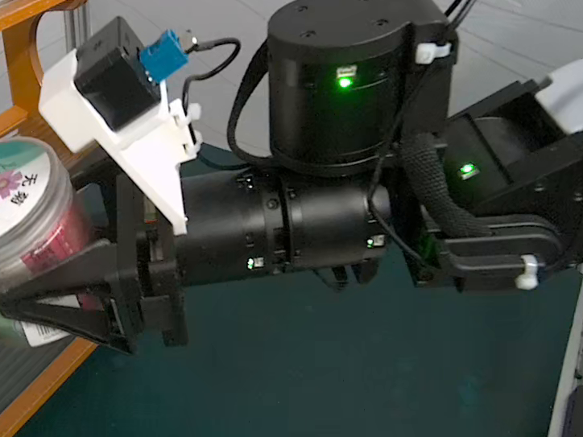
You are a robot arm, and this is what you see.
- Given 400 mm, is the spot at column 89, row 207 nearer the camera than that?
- Yep
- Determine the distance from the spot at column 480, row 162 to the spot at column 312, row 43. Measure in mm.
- 88 mm
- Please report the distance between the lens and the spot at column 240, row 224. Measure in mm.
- 267 mm
